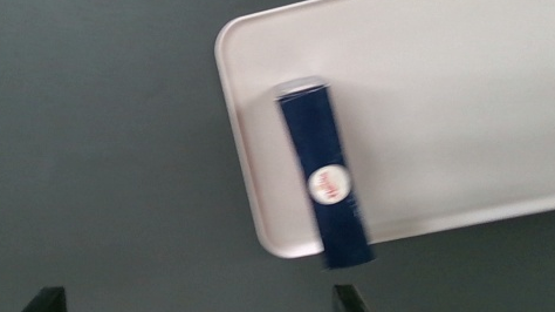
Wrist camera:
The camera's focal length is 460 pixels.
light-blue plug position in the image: Can't see any light-blue plug.
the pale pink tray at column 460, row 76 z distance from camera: 0.436 meters.
